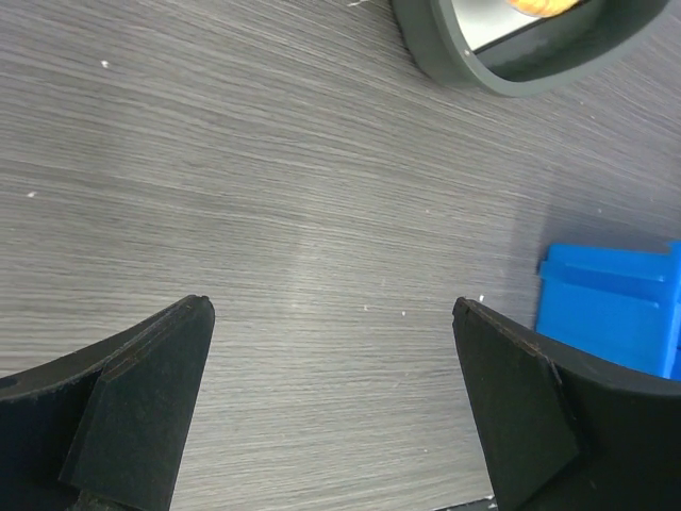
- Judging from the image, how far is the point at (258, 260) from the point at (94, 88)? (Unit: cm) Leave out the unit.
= 12.2
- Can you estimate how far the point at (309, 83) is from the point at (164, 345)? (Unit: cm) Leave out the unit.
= 19.6
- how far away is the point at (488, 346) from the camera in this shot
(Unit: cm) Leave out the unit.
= 11.8
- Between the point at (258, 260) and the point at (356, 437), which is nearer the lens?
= point at (258, 260)
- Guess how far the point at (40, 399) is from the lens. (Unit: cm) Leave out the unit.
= 6.4
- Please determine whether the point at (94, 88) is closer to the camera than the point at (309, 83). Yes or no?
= Yes
